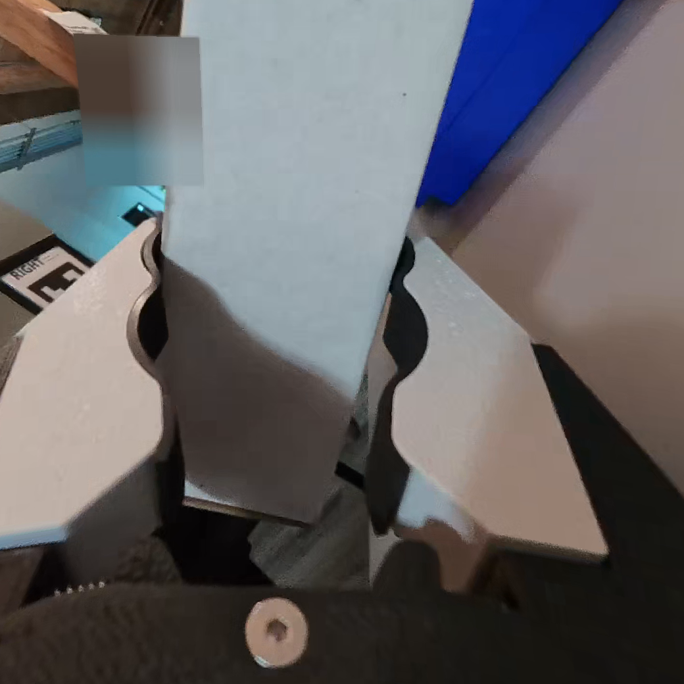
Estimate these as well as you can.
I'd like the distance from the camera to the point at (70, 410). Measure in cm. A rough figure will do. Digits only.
8

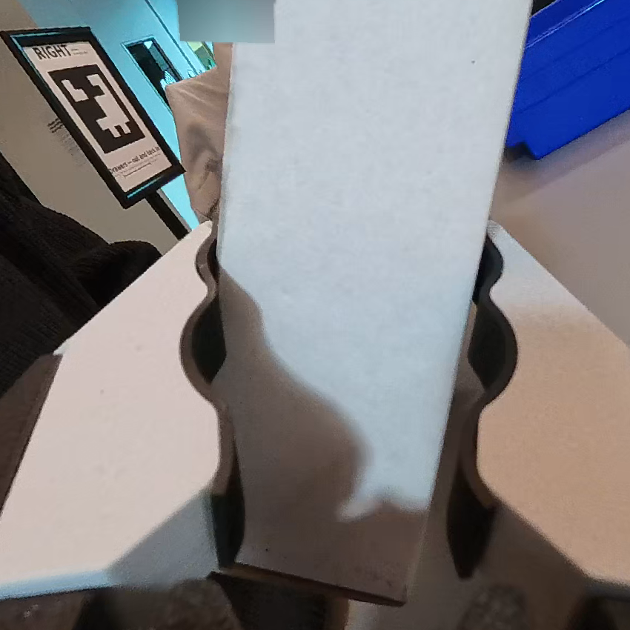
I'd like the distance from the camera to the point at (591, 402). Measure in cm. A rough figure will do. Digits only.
8

